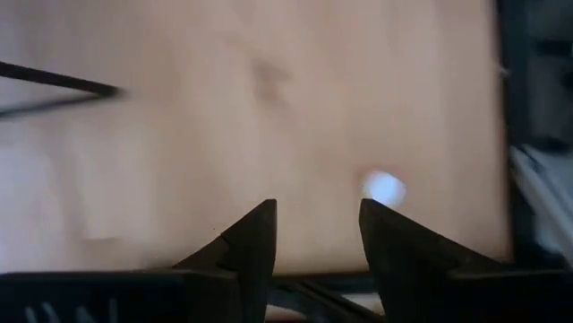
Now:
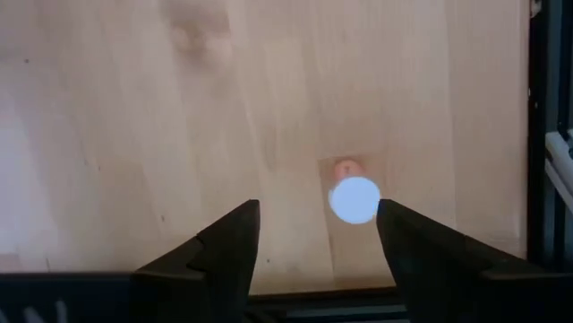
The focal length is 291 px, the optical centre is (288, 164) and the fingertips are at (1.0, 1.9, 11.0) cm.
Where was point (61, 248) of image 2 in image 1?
[155, 234]
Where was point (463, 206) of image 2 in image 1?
[457, 204]
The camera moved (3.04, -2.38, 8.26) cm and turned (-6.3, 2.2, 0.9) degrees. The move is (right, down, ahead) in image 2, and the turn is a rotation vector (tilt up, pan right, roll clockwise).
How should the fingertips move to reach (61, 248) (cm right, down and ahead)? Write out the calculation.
In image 1: (155, 234)
Lens distortion: small
Without the rotation = (155, 234) rotated by (6.3, -2.2, -0.9) degrees = (145, 204)
Shift in x = 145 − 61 = 84 px
Pixels from centre = 145 − 288 = -143 px
Depth = (focal length × move right − pixels from centre × move ahead) / shift = (291 × 3.04 − (-143) × 8.26) / 84 = (884.64 − (-1181.18)) / 84 = 2065.82 / 84 = 24.6 cm
Right of the camera ≈ -19.6 cm
Down from the camera ≈ 7.1 cm
Offset = (right, down, depth) − fingertips = (-19.6, 7.1, 24.6) − (1.0, 1.9, 11.0) = (-20.6, 5.2, 13.6) cm
Between the fingers? no
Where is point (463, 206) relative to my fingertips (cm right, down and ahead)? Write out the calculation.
In image 1: (457, 204)
Lens distortion: small
Without the rotation = (457, 204) rotated by (6.3, -2.2, -0.9) degrees = (441, 169)
Shift in y = 169 − 206 = -37 px
Pixels from centre = 169 − 164 = 5 px
Depth = (focal length × move down − pixels from centre × move ahead) / shift = (291 × (-2.38) − 5 × 8.26) / (-37) = (-692.58 − 41.3) / (-37) = -733.88 / (-37) = 19.8 cm
Right of the camera = (x − centre x) × depth / focal length = (463 − 288) × 19.8 / 291 = 11.9 cm
Down from the camera = (y − centre y) × depth / focal length = (206 − 164) × 19.8 / 291 = 2.9 cm
Offset = (right, down, depth) − fingertips = (11.9, 2.9, 19.8) − (1.0, 1.9, 11.0) = (10.9, 1.0, 8.8) cm
Between the fingers? no
